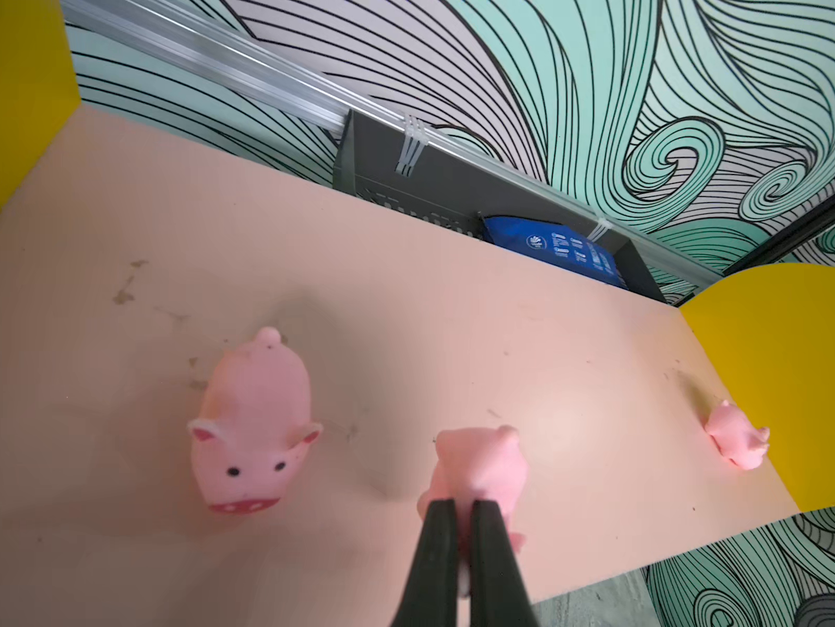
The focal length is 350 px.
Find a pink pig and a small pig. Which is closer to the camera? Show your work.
Pink pig: at (252, 429), depth ≈ 9.9 cm
Small pig: at (742, 442), depth ≈ 26.2 cm
Depths: 9.9 < 26.2
Closer to the camera: pink pig
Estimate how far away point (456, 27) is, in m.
0.302
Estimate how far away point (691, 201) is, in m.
0.511
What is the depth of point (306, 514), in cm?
11.7
